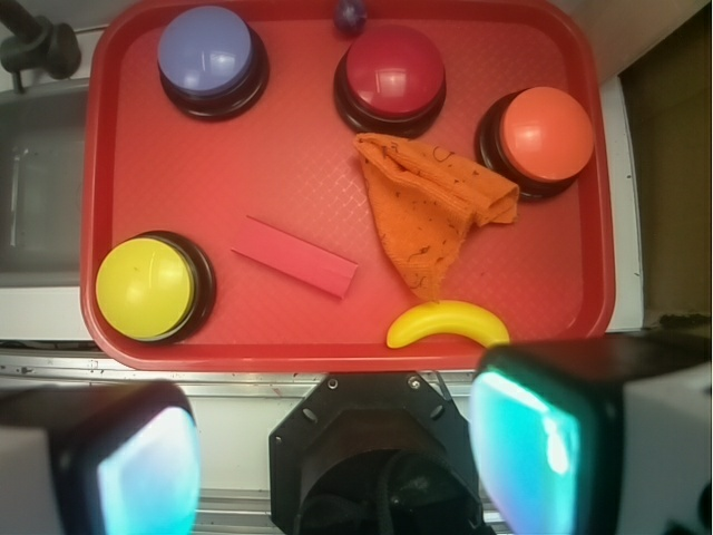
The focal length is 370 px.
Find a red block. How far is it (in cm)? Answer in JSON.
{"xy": [294, 258], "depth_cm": 27.1}
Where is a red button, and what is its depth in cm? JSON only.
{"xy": [393, 67], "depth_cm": 24.9}
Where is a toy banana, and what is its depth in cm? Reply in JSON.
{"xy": [448, 323], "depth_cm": 26.4}
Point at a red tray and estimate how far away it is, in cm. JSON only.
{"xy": [223, 340], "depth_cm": 28.1}
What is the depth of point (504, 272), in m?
0.29
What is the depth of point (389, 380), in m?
0.27
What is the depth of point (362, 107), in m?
0.26
